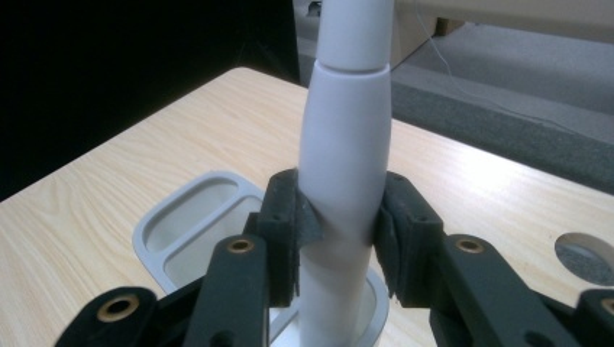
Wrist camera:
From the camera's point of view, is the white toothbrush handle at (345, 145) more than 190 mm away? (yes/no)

No.

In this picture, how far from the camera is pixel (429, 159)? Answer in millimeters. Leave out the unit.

353

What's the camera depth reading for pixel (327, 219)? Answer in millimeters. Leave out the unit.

87

